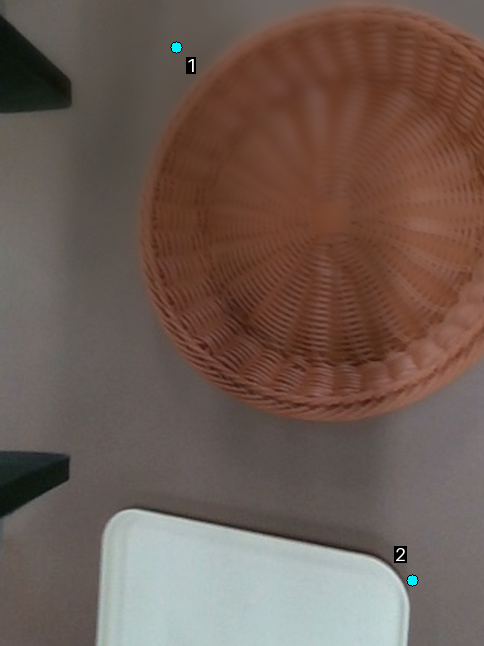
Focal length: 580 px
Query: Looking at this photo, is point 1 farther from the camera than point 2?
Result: Yes
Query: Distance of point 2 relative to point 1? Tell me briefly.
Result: Looks like 488 mm.
